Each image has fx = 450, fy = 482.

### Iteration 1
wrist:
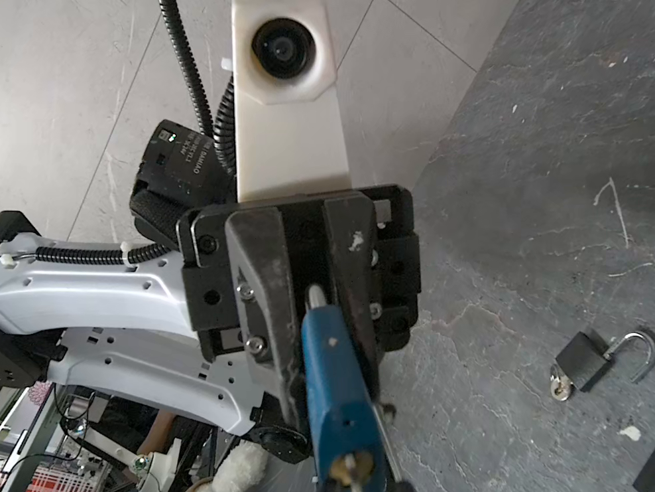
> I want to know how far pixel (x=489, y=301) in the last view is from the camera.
439 millimeters

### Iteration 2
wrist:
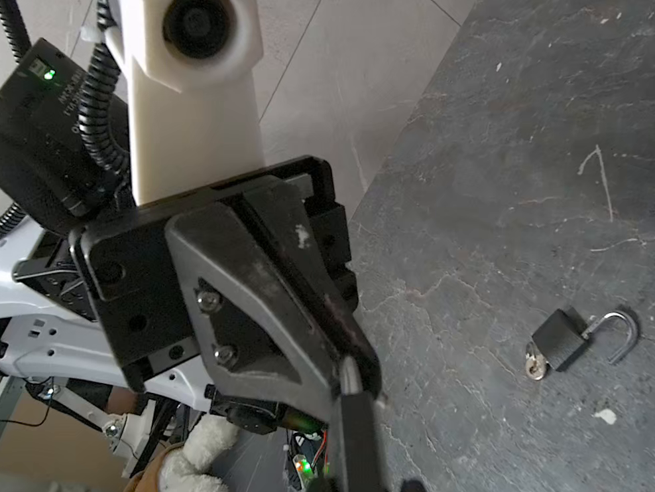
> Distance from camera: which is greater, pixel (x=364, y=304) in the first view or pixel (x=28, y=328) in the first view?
pixel (x=28, y=328) in the first view
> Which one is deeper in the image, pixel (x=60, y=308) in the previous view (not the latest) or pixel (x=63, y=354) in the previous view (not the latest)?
pixel (x=63, y=354) in the previous view (not the latest)
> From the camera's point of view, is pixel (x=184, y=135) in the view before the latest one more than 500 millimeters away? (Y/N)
N
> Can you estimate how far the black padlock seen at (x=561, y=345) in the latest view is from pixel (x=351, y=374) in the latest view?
242 millimeters
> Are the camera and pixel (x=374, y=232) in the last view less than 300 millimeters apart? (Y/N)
N
